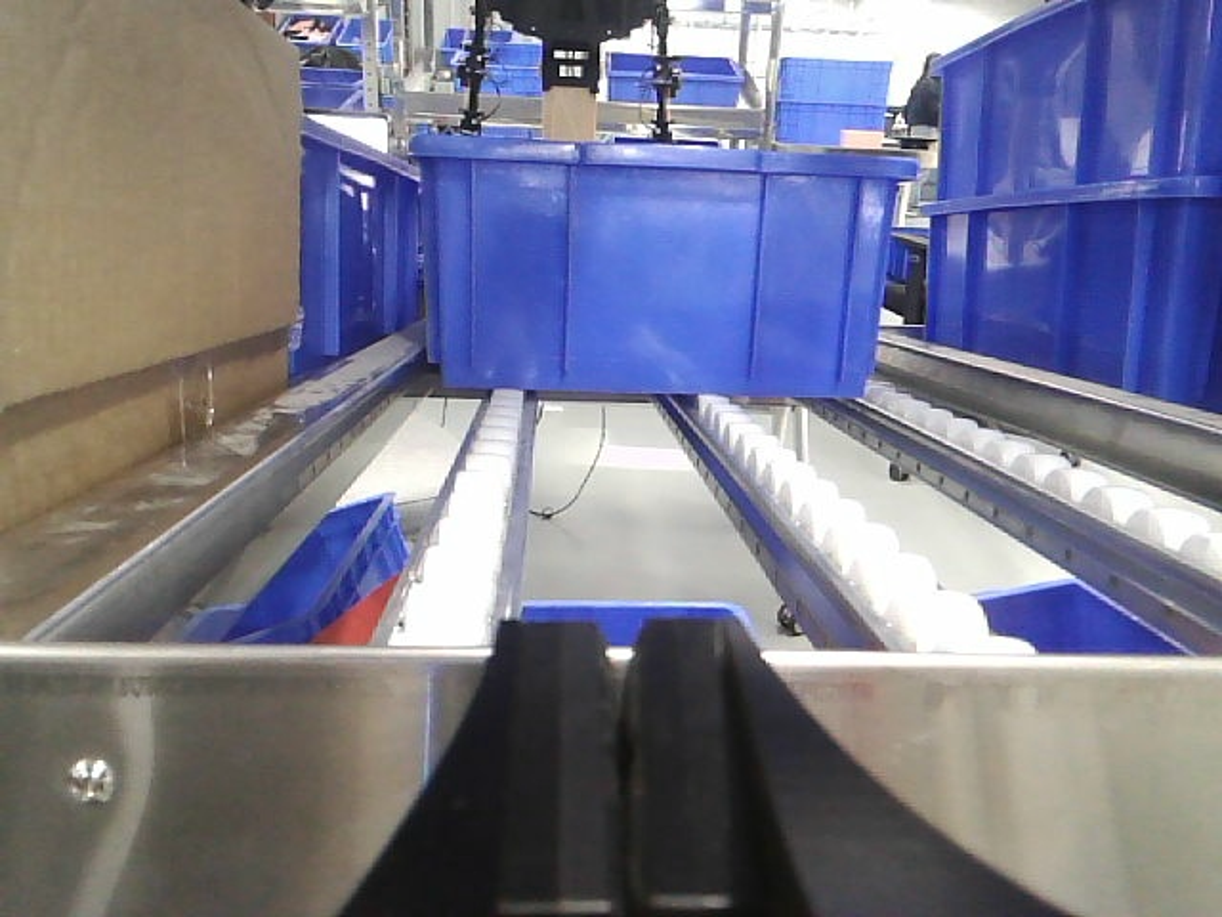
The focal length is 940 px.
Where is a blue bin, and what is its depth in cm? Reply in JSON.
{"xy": [659, 256], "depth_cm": 68.1}
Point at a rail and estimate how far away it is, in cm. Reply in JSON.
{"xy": [249, 784], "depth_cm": 18.0}
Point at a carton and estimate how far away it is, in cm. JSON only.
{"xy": [125, 249], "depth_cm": 33.9}
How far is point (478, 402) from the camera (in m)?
0.687
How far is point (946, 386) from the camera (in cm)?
84.9
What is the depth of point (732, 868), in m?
0.075
